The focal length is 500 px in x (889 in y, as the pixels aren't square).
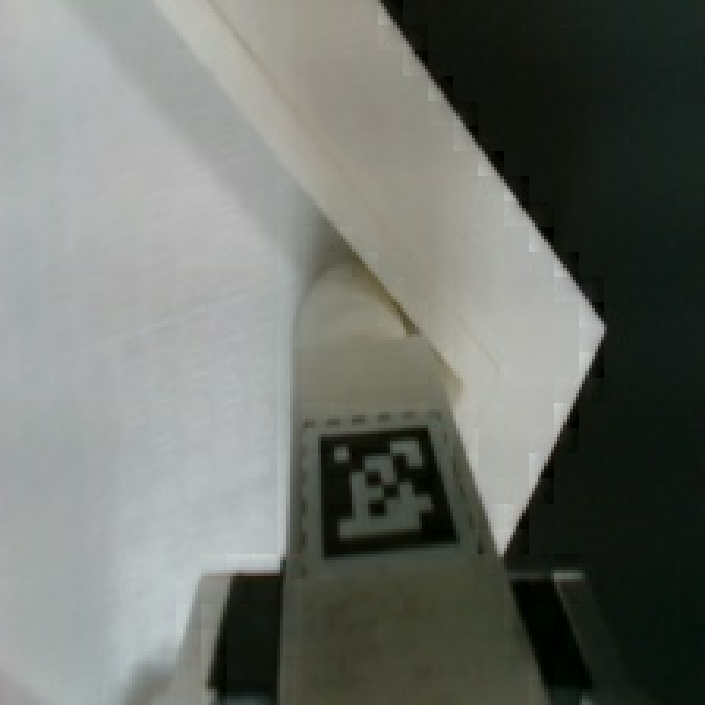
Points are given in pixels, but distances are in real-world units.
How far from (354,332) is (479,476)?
0.131 feet

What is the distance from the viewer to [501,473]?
129 mm

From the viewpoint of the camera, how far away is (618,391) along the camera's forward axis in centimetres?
16.1

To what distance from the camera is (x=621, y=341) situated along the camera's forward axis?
0.157 meters

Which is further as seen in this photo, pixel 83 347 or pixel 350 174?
pixel 83 347

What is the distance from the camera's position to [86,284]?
0.433 feet

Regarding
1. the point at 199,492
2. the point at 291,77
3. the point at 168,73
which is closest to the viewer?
the point at 291,77

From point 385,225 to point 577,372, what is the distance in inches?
2.16

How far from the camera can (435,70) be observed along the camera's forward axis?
0.440 feet

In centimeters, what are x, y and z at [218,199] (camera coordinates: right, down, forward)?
(-3.7, -2.2, 13.2)

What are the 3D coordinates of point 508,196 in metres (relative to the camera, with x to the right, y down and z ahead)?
(0.035, -0.019, 0.114)

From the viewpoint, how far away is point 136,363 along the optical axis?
0.138 m

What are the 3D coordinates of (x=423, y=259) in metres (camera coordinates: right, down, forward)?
(0.015, -0.011, 0.115)

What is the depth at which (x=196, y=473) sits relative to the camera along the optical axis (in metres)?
0.146

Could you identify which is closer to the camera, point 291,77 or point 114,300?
point 291,77

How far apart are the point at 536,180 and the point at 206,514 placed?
0.112 meters

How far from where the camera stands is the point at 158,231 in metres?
0.132

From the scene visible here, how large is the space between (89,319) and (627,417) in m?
0.163

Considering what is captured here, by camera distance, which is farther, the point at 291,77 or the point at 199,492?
the point at 199,492

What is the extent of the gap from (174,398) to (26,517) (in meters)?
0.047

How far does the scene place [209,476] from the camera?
147 mm

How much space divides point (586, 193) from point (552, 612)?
93 millimetres

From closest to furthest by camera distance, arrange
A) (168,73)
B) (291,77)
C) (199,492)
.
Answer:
(291,77) → (168,73) → (199,492)
